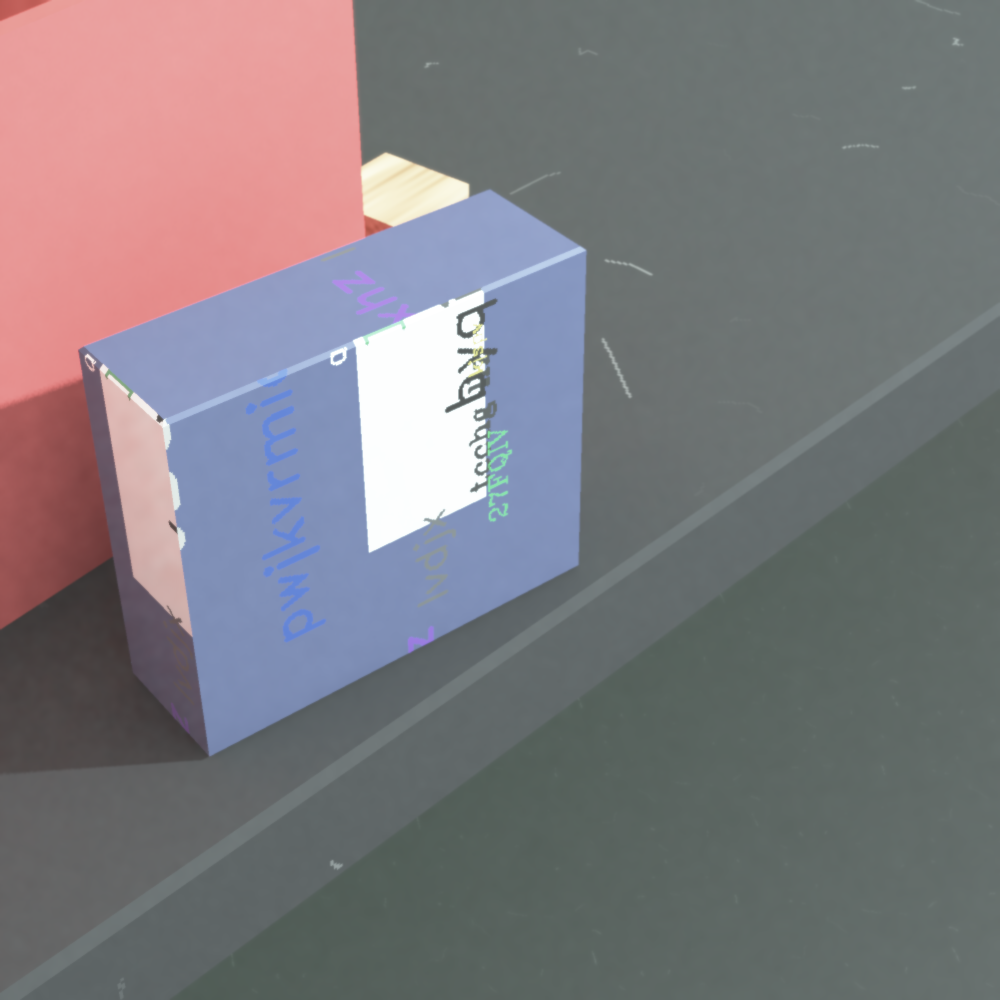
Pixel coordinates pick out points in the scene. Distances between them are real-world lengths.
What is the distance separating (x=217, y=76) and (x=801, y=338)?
0.549ft

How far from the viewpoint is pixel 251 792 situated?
35.3 centimetres

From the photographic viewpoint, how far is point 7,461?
14.62 inches

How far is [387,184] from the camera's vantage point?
0.477m

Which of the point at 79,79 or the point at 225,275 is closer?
the point at 79,79

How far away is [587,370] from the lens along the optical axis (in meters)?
0.460

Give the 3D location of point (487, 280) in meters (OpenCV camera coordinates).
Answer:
(-0.002, -0.040, 0.345)

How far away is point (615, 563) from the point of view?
404mm

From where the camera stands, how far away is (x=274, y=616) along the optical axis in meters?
0.351

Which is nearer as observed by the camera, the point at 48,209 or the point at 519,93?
the point at 48,209

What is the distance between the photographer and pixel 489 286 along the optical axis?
13.55 inches

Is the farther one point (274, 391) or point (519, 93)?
point (519, 93)

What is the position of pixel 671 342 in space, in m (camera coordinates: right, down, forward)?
(0.042, -0.039, 0.470)

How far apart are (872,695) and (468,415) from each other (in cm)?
110.5

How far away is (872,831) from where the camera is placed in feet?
4.295
